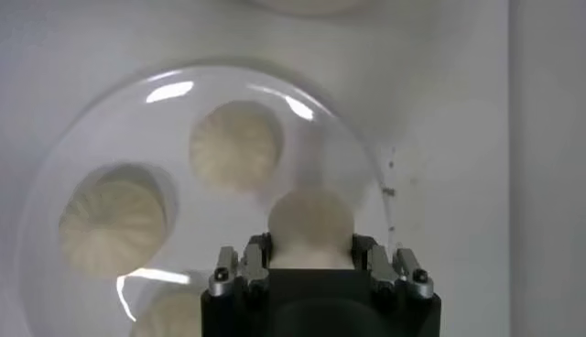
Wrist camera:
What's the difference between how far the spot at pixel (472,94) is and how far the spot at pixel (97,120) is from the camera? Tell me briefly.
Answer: The gap is 9.1 centimeters.
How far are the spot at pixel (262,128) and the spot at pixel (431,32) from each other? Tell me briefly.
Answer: Approximately 23.6 centimeters.
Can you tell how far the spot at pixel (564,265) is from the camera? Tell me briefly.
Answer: Maybe 28.7 centimeters.
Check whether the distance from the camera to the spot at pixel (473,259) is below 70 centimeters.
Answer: Yes
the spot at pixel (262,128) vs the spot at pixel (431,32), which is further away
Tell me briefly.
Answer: the spot at pixel (431,32)
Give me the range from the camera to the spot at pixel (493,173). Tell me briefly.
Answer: Approximately 34.3 centimeters.
